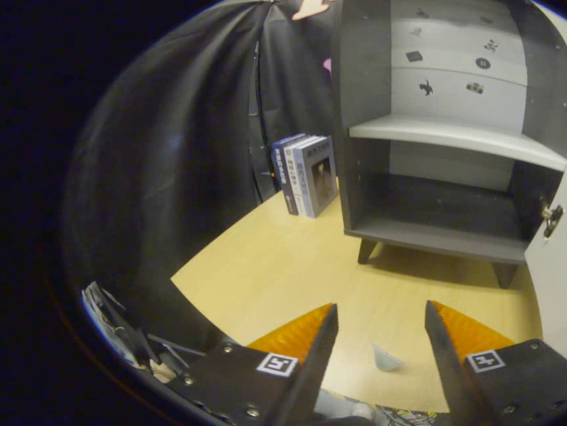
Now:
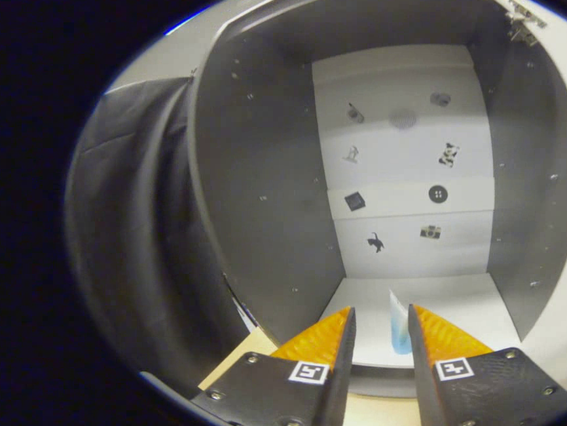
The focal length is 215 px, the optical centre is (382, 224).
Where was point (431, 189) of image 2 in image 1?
[478, 59]
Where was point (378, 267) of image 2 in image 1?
[424, 107]
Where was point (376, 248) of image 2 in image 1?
[426, 92]
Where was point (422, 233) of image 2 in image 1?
[468, 87]
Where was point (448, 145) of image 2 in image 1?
[491, 41]
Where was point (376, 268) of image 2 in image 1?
[422, 108]
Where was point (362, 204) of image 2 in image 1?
[420, 58]
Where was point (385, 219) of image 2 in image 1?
[437, 71]
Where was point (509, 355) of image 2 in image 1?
on the gripper
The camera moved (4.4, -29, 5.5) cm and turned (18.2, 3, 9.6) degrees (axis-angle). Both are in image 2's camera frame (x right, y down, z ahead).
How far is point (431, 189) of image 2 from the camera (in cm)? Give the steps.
In image 1: (478, 59)
Lens distortion: too large to triangulate
Estimated depth ≈ 42.7 cm
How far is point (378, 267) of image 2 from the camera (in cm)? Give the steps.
In image 1: (424, 107)
Lens distortion: too large to triangulate
Estimated depth ≈ 49.4 cm
